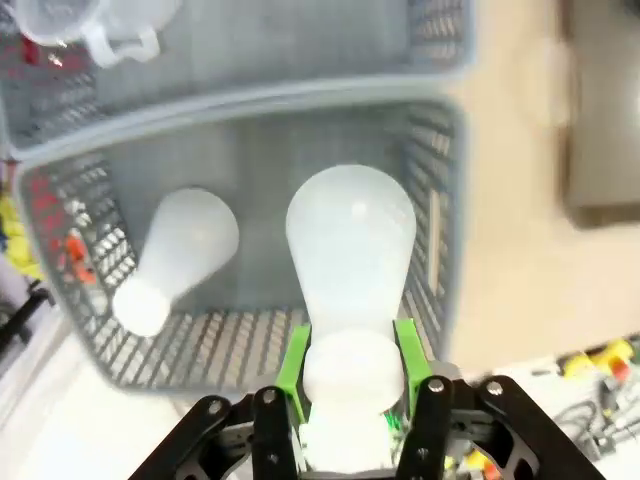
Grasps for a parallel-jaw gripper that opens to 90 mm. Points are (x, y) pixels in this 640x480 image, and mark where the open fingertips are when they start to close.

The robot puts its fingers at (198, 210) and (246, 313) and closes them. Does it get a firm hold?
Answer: No

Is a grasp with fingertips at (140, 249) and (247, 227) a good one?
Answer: No

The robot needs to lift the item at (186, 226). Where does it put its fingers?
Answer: [[130, 236], [182, 332]]

